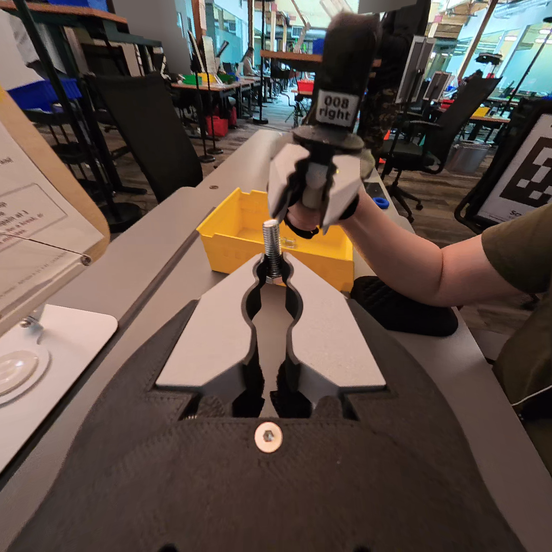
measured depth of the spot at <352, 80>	21 centimeters
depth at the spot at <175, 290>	44 centimeters
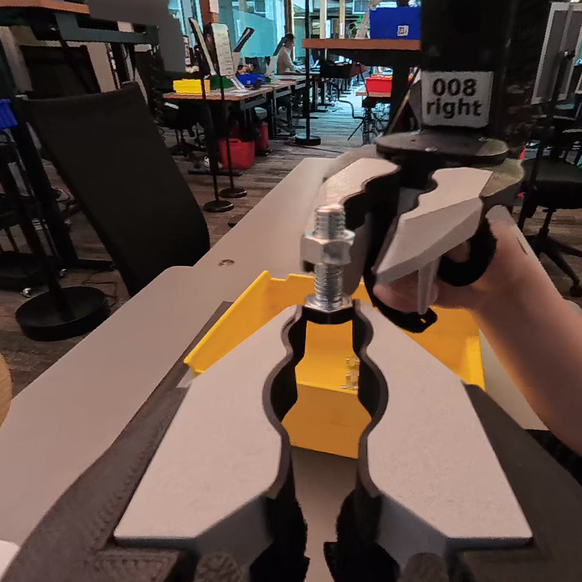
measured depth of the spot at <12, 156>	218 centimeters
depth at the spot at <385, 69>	488 centimeters
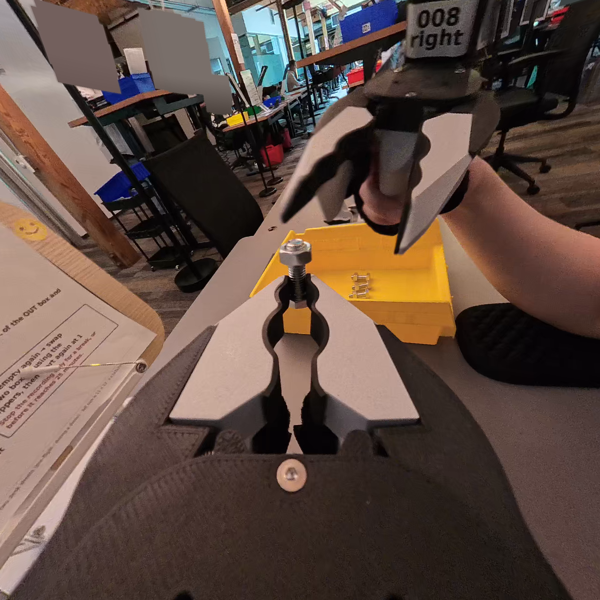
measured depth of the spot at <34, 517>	20 centimeters
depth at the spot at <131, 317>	31 centimeters
